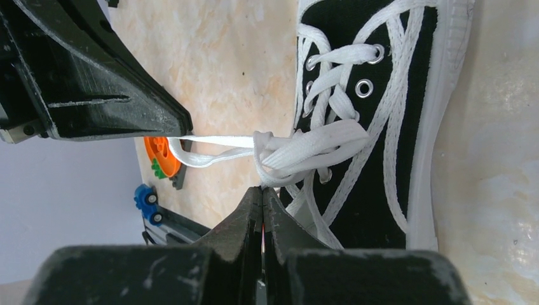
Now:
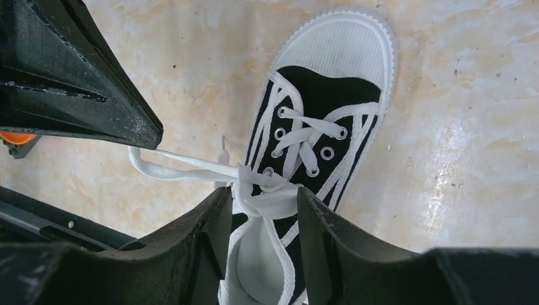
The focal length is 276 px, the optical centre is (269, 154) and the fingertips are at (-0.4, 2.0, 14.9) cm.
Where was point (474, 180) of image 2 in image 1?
out of view
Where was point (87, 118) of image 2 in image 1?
[127, 119]
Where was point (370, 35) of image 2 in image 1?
out of view
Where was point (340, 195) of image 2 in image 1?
[402, 142]
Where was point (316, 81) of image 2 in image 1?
[340, 7]
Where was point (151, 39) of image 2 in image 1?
[225, 59]
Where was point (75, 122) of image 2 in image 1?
[123, 126]
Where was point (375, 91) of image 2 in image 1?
out of view
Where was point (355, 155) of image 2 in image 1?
[408, 76]
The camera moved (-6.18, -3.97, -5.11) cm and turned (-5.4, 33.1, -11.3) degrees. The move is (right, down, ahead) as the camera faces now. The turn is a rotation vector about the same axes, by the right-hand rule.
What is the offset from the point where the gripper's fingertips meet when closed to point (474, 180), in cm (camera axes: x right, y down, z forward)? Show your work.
Same point in image 1: out of view, so can't triangulate
Depth ≈ 19.8 cm
Right of the camera ≈ 14.9 cm
Down from the camera ≈ 1.9 cm
From the fingertips = (right, down, depth) − fingertips = (14.9, 1.9, 19.8) − (-0.4, 2.0, 14.9) = (15.3, -0.1, 4.9) cm
Between the fingers? no
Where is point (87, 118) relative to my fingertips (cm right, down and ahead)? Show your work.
Same point in image 1: (127, 119)
Lens distortion: small
Corrected for the turn = (127, 119) rotated by (5.4, -33.1, 11.3) degrees = (-199, -22)
Parallax in x = -199 − 87 = -286 px
Pixels from centre = -199 − 269 = -468 px
Depth = (focal length × move right − pixels from centre × move ahead) / parallax = (276 × (-6.18) − (-468) × (-5.11)) / (-286) = (-1705.68 − 2391.48) / (-286) = -4097.16 / (-286) = 14.3 cm
Right of the camera ≈ -9.6 cm
Down from the camera ≈ -1.9 cm
From the fingertips = (right, down, depth) − fingertips = (-9.6, -1.9, 14.3) − (-0.4, 2.0, 14.9) = (-9.2, -3.9, -0.6) cm
Between the fingers? no
